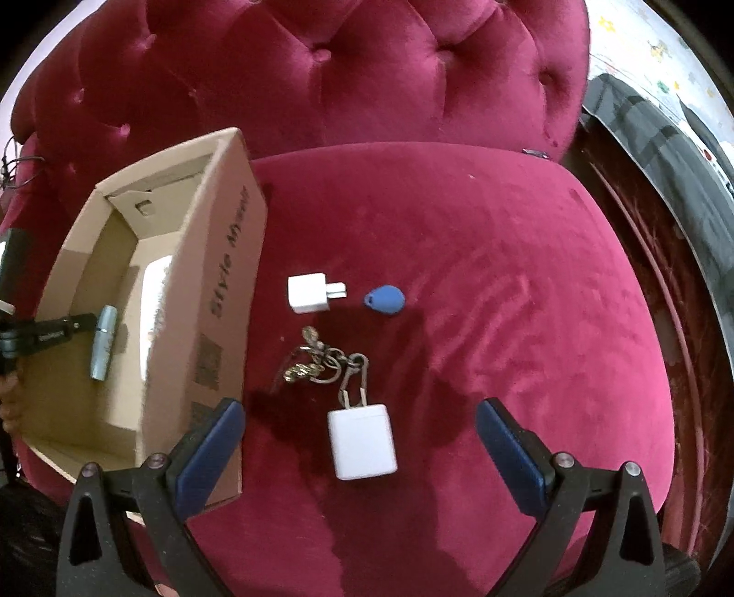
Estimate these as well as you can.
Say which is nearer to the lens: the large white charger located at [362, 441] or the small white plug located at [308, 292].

the large white charger

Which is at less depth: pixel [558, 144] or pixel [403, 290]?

pixel [403, 290]

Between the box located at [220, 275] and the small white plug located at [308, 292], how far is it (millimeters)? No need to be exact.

72 millimeters

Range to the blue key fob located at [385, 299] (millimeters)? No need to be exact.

244 millimeters

